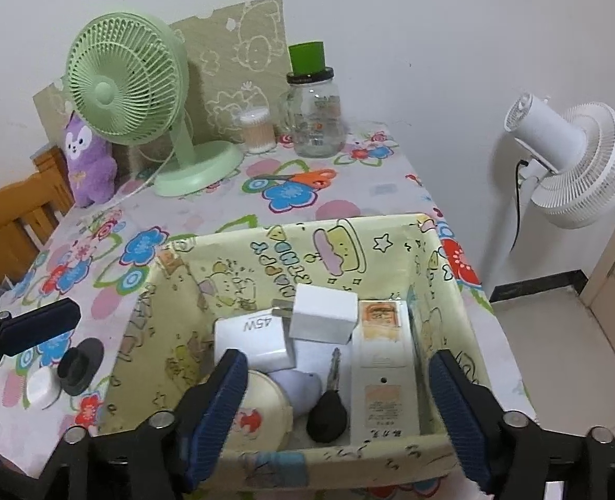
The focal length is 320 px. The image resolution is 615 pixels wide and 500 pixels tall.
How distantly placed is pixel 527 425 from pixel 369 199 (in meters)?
0.36

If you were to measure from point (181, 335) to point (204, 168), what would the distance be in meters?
0.36

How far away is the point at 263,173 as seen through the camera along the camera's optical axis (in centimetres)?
49.8

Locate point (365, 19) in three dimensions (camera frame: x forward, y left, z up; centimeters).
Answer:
(47.2, -9.4, 42.5)

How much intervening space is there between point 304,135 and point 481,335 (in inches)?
15.16

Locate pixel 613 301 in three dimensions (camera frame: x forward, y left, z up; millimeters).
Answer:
(771, -1120, -169)

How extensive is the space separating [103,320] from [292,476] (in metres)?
0.32

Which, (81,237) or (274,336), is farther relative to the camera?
(81,237)

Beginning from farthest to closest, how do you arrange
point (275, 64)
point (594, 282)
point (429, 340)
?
point (594, 282) → point (275, 64) → point (429, 340)

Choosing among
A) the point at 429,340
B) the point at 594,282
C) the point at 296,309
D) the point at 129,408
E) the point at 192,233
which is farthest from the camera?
the point at 594,282

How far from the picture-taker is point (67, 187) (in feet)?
1.99

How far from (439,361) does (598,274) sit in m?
1.29

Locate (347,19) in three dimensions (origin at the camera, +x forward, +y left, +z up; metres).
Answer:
(0.474, -0.061, 0.422)

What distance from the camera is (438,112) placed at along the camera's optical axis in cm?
59.0

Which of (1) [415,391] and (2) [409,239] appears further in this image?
(2) [409,239]

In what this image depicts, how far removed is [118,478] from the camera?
2.52 inches

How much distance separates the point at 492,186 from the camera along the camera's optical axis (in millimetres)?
708

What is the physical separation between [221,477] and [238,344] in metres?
0.12

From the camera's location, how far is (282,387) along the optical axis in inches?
8.58

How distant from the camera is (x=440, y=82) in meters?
0.55

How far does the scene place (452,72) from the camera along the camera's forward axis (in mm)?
531

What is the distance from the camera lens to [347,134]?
0.57 meters

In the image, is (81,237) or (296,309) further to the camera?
(81,237)
